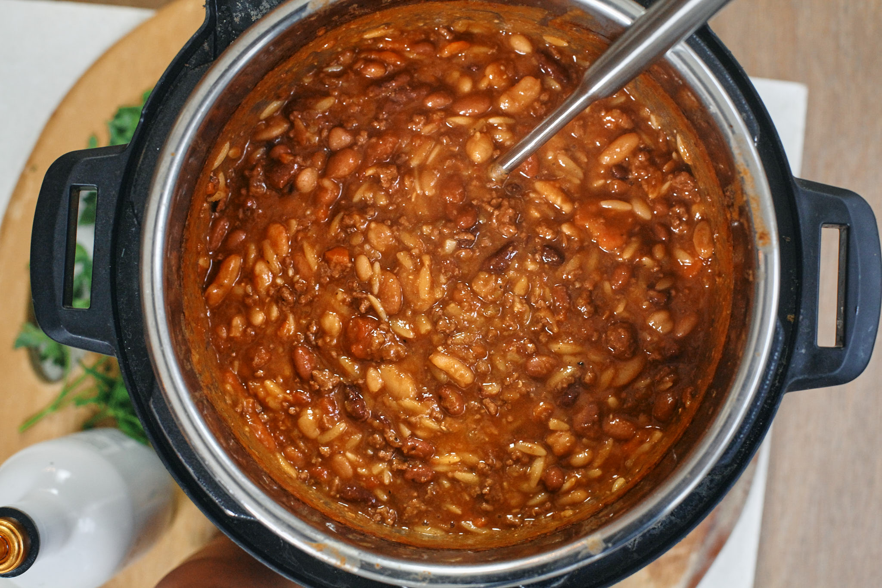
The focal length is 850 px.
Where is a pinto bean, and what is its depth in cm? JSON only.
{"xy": [223, 280], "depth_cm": 31.0}
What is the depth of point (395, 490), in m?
0.318
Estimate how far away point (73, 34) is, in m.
0.395
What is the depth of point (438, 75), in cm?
31.8
